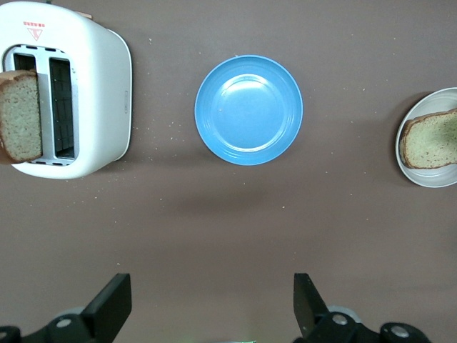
Looking at the toaster and the blue plate seen at (248,103), the one lying closer to the gripper's fingertips is the toaster.
From the slice seen at (19,106), the spot where the blue plate seen at (248,103) is lies, in the camera's frame, 280 mm to the right, 54 mm up and 196 mm forward.
